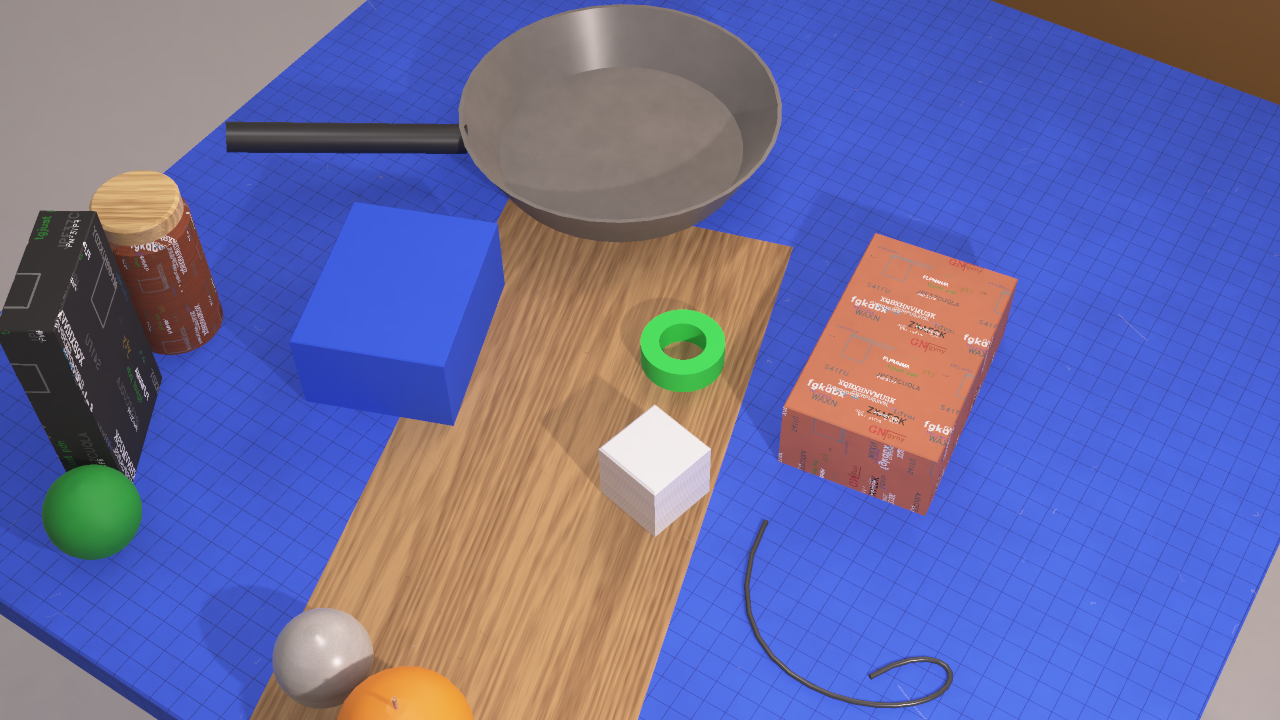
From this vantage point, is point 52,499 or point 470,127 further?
point 470,127

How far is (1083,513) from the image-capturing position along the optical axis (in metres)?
0.988

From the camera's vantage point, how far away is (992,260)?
1.125m

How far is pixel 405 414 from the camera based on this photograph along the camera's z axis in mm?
1038

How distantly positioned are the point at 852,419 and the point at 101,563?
1.551 feet

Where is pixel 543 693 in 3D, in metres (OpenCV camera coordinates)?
(-0.056, 0.194, 0.914)

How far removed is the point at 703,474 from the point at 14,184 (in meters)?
1.794

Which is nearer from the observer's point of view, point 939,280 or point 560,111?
point 939,280

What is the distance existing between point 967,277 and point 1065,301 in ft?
0.346

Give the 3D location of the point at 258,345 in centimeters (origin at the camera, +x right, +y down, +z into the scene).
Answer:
(-26.3, -1.0, 108.3)

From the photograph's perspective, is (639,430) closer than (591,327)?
Yes

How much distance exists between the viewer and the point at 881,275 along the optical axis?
3.403 ft

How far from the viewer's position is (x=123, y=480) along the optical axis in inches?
37.69

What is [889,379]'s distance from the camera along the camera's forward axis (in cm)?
98.2

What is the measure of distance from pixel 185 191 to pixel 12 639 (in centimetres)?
97.7

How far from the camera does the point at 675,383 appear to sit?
3.432ft

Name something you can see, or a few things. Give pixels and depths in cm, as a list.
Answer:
- block (654, 470): 95.3 cm

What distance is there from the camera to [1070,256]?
1.127m
